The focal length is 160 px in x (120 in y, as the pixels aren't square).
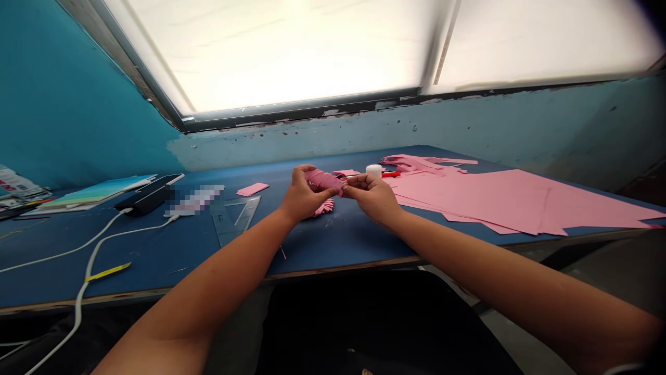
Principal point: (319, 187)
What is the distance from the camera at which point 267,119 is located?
663 mm

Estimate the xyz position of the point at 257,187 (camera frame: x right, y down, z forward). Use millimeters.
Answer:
(-189, -1, 498)

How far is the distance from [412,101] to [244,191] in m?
0.782

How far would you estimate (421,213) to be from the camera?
0.311 meters

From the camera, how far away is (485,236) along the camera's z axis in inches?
9.67

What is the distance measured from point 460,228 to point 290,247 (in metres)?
0.279

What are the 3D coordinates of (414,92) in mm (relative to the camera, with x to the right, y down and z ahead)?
(373, -490, 638)

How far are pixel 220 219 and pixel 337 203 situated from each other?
266 millimetres

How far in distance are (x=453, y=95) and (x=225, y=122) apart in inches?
36.50

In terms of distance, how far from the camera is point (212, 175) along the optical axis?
0.716 metres

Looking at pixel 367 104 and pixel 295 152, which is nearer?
pixel 367 104

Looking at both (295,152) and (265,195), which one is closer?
(265,195)

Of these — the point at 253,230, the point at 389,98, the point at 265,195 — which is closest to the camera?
the point at 253,230

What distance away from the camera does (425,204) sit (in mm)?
329

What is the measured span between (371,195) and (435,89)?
2.434ft

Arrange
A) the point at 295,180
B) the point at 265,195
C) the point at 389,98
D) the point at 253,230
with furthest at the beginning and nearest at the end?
the point at 389,98 → the point at 265,195 → the point at 295,180 → the point at 253,230

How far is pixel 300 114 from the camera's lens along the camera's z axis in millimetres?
659

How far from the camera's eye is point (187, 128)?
0.665 metres

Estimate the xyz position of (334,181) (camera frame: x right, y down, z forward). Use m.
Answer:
(0.027, -0.013, 0.286)

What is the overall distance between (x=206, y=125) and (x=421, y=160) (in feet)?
2.713

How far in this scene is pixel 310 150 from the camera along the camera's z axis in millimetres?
757

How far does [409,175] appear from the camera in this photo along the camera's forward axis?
44.9 cm

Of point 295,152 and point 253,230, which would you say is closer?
point 253,230
